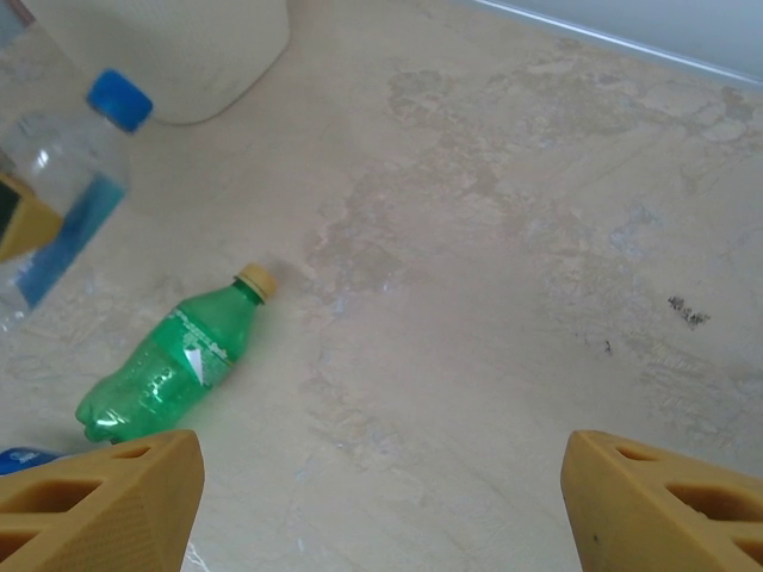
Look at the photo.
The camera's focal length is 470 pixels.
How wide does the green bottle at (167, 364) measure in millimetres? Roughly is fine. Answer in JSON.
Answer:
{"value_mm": 58}
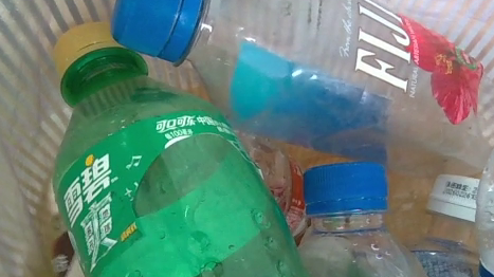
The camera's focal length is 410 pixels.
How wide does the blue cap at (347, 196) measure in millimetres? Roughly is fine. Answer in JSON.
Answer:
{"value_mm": 18}
